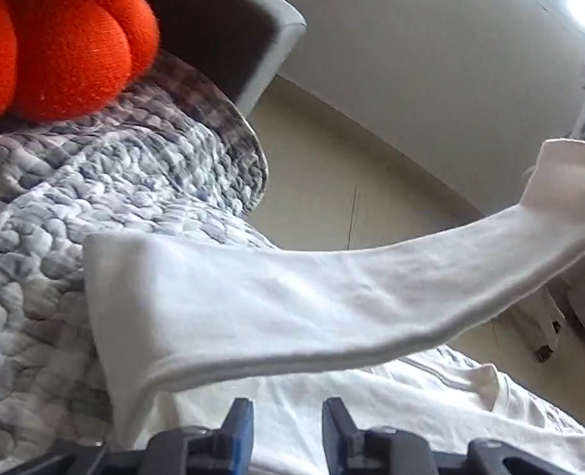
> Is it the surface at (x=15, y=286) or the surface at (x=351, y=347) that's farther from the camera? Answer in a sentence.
The surface at (x=15, y=286) is farther.
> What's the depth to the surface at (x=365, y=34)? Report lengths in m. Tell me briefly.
Estimated at 1.90 m.
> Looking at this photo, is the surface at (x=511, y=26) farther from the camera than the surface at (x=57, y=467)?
Yes.
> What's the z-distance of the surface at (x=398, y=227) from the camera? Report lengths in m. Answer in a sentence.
The surface at (x=398, y=227) sits about 1.69 m away.
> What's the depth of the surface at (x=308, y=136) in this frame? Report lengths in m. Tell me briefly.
Approximately 1.89 m.
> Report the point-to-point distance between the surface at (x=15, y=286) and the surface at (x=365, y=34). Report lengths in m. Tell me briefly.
About 1.95 m, straight-line.
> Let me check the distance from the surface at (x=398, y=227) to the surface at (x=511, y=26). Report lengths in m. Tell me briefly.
Estimated: 1.05 m.
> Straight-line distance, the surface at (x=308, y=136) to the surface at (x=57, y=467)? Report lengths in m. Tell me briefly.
Roughly 1.87 m.
